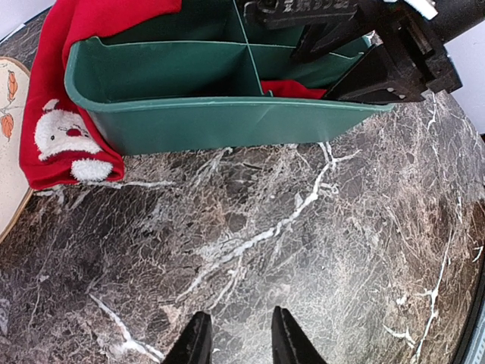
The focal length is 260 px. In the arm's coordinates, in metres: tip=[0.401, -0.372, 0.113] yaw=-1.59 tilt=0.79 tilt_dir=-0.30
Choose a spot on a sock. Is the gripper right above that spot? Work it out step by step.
Sock: pixel (64, 151)
Where the gripper would land: (205, 296)
Error right in the picture ≈ -0.104 m
Error up in the picture ≈ 0.089 m
Picture right, in the arm's axes = (cos(yaw), sin(yaw)) = (cos(-1.59), sin(-1.59)) = (-0.019, -1.000)
Picture up, in the arm's axes = (-sin(yaw), cos(yaw)) = (1.000, -0.019)
Move = error right × picture right + error up × picture up = -0.104 × (-0.019, -1.000) + 0.089 × (1.000, -0.019) = (0.091, 0.102) m
New position = tip + move = (0.401, -0.372) + (0.091, 0.102) = (0.492, -0.270) m
Length of the move = √(0.091² + 0.102²) = 0.137 m
Lined up (within 0.02 m)? 0.137 ≥ 0.02, so no
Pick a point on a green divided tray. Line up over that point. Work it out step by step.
Green divided tray: pixel (172, 83)
Where the gripper would land: (205, 296)
Error right in the picture ≈ -0.035 m
Error up in the picture ≈ 0.159 m
Picture right, in the arm's axes = (cos(yaw), sin(yaw)) = (cos(-1.59), sin(-1.59)) = (-0.019, -1.000)
Picture up, in the arm's axes = (-sin(yaw), cos(yaw)) = (1.000, -0.019)
Move = error right × picture right + error up × picture up = -0.035 × (-0.019, -1.000) + 0.159 × (1.000, -0.019) = (0.160, 0.032) m
New position = tip + move = (0.401, -0.372) + (0.160, 0.032) = (0.561, -0.340) m
Length of the move = √(0.160² + 0.032²) = 0.163 m
Lined up already (within 0.02 m)? 0.163 ≥ 0.02, so no
